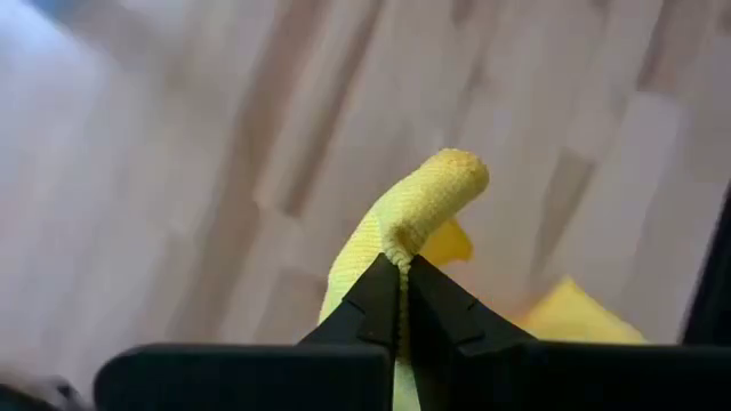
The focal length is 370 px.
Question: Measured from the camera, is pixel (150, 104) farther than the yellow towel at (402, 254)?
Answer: yes

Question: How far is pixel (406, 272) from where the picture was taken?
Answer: 91 mm

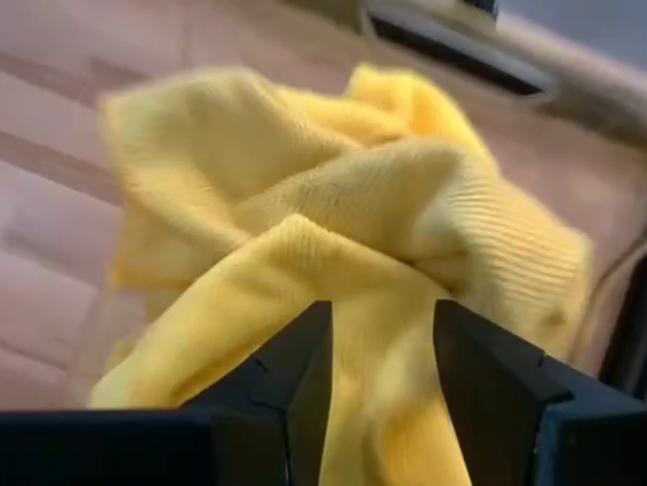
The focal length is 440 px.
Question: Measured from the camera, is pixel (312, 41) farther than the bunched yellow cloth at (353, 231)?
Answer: yes

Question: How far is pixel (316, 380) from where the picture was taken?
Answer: 79 mm

